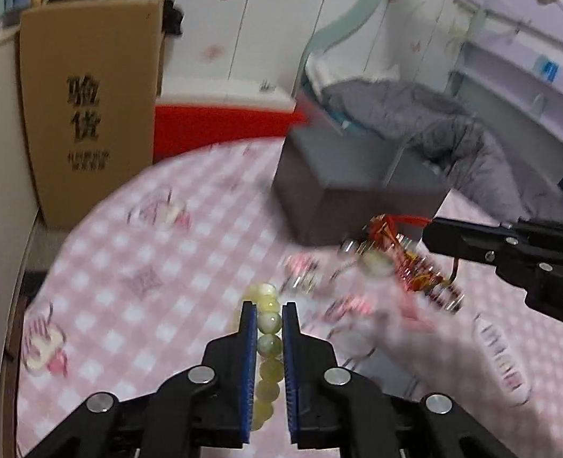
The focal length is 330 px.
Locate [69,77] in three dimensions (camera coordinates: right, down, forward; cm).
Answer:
(-61.5, -44.5, 74.3)

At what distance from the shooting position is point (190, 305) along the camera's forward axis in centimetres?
20.9

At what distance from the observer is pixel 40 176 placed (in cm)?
91.1

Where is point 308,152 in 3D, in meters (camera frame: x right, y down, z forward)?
(0.024, -0.066, 0.279)

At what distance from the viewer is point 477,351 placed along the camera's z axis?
23.2 cm

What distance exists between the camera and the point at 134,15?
695 millimetres

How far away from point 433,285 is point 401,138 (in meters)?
1.144

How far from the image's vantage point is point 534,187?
1.079m

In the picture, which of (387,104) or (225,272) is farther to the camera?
(387,104)

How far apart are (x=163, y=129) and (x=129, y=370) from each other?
133.6 cm

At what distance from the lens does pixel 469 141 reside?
3.539 feet

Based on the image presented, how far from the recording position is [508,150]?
1241 millimetres

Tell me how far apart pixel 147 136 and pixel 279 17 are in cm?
100.4

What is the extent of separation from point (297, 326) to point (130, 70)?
973mm

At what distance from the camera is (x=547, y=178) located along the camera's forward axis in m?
1.397

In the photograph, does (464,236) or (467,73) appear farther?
(467,73)

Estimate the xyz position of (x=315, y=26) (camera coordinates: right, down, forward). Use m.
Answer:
(0.194, -1.089, 1.532)

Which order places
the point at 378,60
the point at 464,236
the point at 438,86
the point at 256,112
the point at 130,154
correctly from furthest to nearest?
the point at 438,86
the point at 378,60
the point at 256,112
the point at 130,154
the point at 464,236

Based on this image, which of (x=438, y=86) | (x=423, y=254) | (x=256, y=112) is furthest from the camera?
(x=438, y=86)

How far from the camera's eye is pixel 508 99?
154.4cm

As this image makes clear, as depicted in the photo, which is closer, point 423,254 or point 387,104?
point 423,254

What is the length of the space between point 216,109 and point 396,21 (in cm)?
124.1

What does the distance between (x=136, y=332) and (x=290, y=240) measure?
0.149 metres
